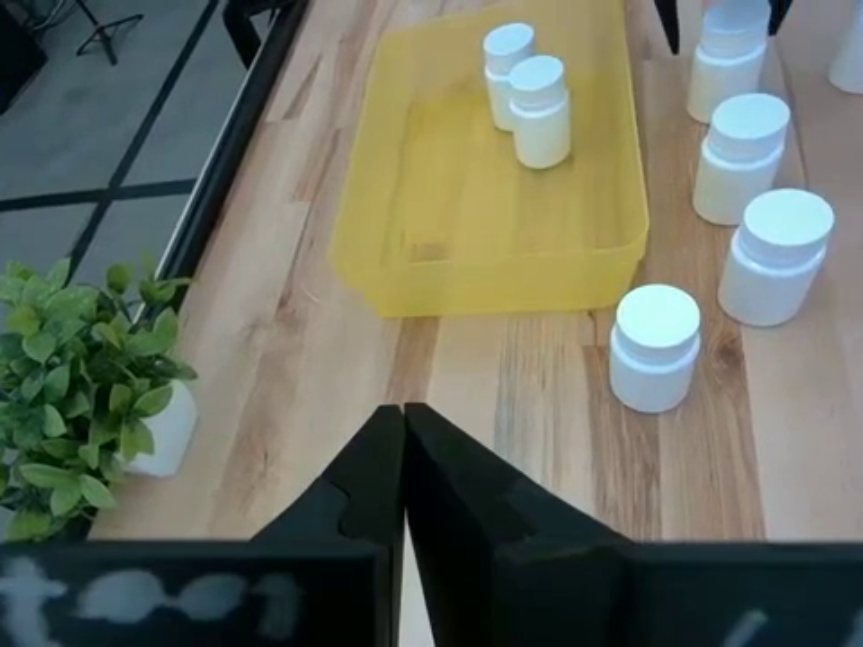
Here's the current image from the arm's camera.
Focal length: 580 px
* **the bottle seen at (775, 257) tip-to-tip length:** 7 cm
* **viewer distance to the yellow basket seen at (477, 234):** 42 cm
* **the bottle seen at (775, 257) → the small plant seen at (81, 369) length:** 36 cm
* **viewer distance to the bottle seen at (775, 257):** 28 cm
